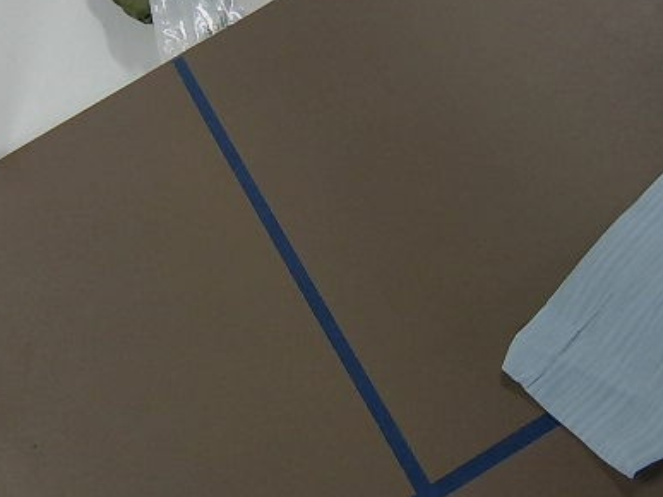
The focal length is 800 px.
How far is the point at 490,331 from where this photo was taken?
501mm

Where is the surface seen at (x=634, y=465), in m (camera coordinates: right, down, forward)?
(0.169, 0.121, 0.449)

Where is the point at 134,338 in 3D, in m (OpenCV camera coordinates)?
(-0.136, 0.062, 0.556)

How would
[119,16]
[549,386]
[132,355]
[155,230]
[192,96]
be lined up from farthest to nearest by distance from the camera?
[119,16], [192,96], [155,230], [132,355], [549,386]

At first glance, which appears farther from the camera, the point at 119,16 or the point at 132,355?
the point at 119,16

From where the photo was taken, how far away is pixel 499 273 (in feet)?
1.691

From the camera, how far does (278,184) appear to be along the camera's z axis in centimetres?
58.2

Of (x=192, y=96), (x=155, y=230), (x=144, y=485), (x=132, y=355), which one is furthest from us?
(x=192, y=96)

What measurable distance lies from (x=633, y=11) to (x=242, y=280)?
0.344m

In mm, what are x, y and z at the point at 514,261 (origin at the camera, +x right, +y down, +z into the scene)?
(119, 8, 516)

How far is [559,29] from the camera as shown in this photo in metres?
0.582

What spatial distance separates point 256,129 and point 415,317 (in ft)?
0.650

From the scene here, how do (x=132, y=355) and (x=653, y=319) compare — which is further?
(x=132, y=355)

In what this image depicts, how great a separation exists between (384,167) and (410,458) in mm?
203

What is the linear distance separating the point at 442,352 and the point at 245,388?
0.130m

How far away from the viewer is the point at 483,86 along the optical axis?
0.577 m

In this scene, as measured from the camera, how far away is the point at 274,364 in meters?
0.525

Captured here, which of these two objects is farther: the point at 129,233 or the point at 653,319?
the point at 129,233

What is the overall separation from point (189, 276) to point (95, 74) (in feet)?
1.185

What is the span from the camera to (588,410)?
467mm

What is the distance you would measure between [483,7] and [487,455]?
33.5cm

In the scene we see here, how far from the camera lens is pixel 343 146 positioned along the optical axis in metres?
0.583

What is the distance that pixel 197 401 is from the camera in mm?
527
